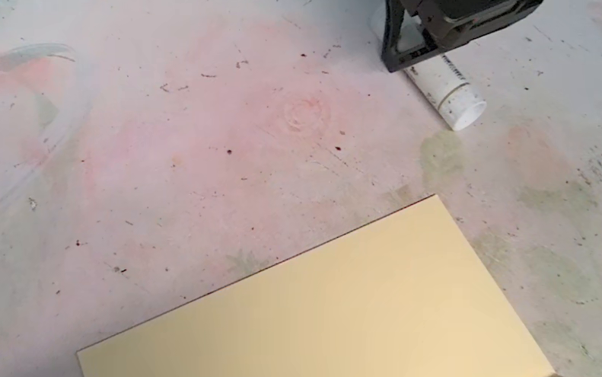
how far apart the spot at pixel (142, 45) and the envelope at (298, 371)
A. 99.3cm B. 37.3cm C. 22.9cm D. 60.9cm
C
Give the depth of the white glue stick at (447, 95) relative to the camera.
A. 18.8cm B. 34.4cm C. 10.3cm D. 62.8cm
B
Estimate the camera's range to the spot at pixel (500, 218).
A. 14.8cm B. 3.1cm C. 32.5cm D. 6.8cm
C
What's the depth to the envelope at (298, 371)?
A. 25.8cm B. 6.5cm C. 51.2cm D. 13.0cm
A
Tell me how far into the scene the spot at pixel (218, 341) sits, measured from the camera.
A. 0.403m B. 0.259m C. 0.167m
B
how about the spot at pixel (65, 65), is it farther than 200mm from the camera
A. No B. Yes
B
